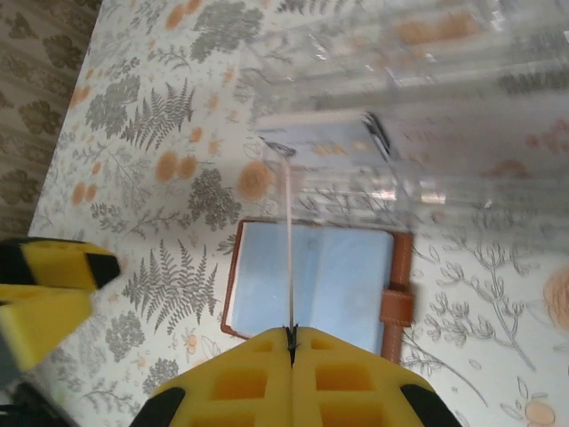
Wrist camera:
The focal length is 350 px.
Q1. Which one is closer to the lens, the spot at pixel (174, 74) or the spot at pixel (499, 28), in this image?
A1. It looks like the spot at pixel (499, 28) is nearer.

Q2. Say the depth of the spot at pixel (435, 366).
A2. 0.215 m or so.

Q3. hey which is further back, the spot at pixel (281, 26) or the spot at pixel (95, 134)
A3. It would be the spot at pixel (95, 134).

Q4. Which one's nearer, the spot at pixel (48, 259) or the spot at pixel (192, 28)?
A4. The spot at pixel (48, 259) is the nearer one.

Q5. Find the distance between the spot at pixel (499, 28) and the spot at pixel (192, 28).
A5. My estimate is 0.376 m.

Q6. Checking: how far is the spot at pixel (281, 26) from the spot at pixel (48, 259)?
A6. Around 0.308 m, point to point.

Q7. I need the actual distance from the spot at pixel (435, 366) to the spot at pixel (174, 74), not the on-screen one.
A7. They're about 0.448 m apart.

